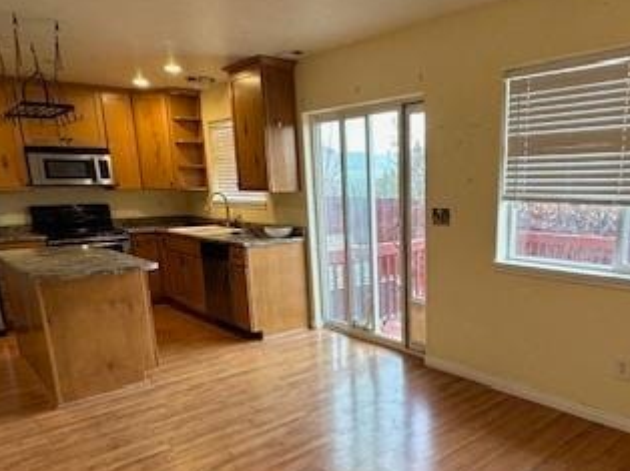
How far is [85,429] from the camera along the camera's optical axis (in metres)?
3.15

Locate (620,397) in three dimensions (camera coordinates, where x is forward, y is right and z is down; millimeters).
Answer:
(2521, 1706, 899)

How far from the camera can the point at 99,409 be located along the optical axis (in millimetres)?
3432

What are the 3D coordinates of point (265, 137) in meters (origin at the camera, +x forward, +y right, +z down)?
(4.75, -0.36, -0.80)

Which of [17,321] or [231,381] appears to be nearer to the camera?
[231,381]

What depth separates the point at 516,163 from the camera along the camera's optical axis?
306 cm

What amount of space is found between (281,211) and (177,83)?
6.13 ft

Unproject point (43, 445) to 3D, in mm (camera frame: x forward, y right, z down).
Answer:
(2993, -1432, 1167)

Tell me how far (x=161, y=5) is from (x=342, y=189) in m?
1.92

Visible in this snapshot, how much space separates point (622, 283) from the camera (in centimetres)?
249

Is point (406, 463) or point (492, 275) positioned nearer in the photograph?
point (406, 463)

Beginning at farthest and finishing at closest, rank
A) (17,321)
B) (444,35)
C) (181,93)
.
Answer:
1. (181,93)
2. (17,321)
3. (444,35)

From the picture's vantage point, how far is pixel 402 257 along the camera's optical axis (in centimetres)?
414

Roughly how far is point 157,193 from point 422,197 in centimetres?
400

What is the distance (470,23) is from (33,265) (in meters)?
3.21

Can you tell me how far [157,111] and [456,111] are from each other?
4.04 metres

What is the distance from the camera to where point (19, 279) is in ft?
13.1

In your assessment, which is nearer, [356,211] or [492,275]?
[492,275]

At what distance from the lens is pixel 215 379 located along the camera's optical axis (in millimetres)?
3823

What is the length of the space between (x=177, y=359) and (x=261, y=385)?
1017 mm

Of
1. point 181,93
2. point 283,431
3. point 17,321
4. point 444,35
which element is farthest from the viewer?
point 181,93

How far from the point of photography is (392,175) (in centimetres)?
420

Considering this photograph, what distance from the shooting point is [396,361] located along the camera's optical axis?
395cm
